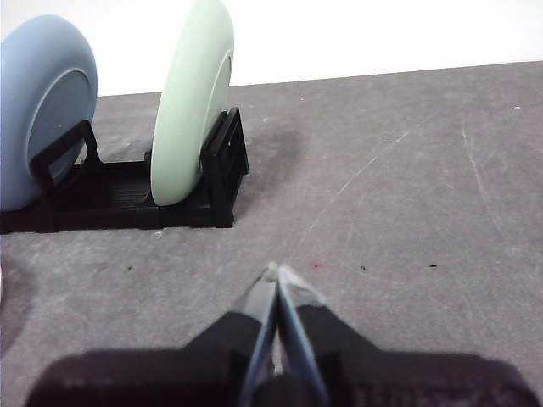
Point (129, 82) is at a depth of 75.2 cm.
The distance between the lens and point (282, 274) is 12.0 cm.
The distance between the lens and point (142, 335) is 27.0 cm.
In terms of distance to the camera, between point (42, 294) and point (93, 207) the larger belongs to point (93, 207).
Point (395, 234) appears at a camera distance of 33.1 cm.
The camera sees point (391, 230) at a depth of 33.6 cm.
